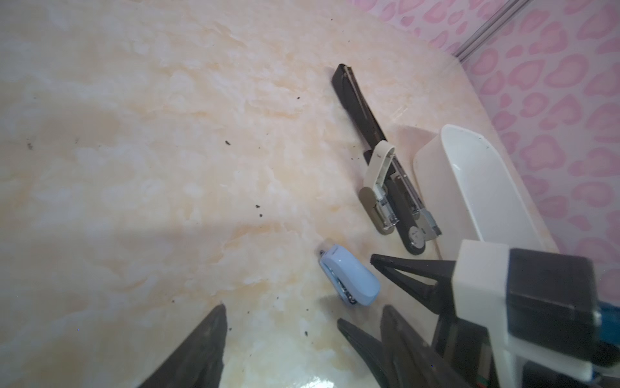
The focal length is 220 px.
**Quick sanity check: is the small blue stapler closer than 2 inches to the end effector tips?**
no

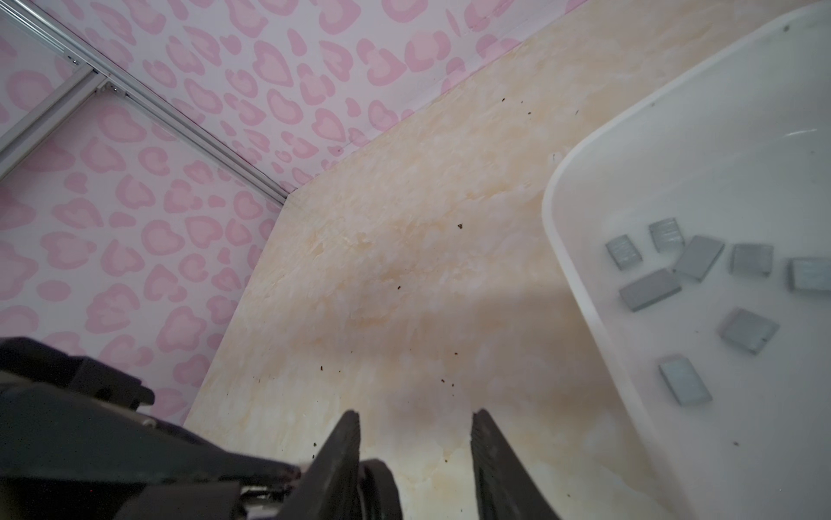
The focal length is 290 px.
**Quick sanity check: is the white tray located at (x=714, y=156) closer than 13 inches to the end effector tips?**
yes

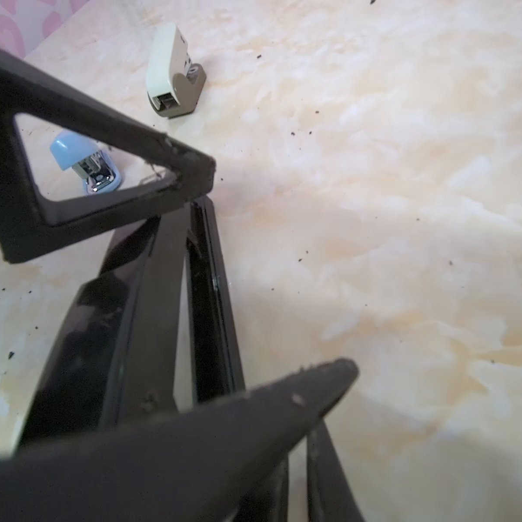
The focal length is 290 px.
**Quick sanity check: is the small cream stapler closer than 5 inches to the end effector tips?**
no

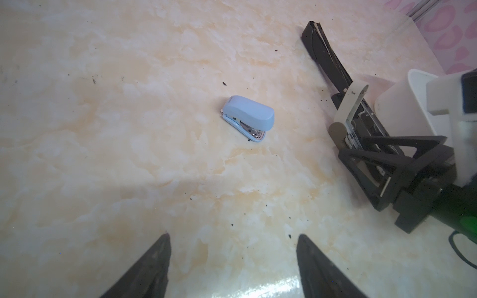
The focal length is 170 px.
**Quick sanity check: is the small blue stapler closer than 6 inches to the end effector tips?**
yes

